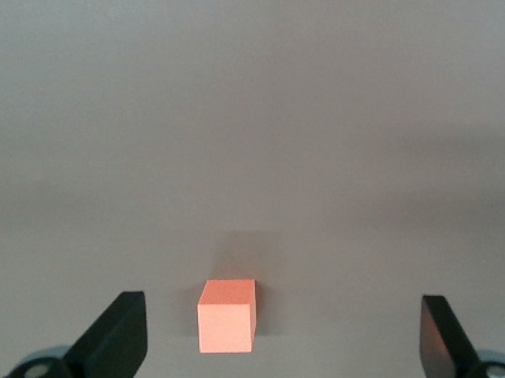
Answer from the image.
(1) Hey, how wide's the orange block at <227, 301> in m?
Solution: 0.065m
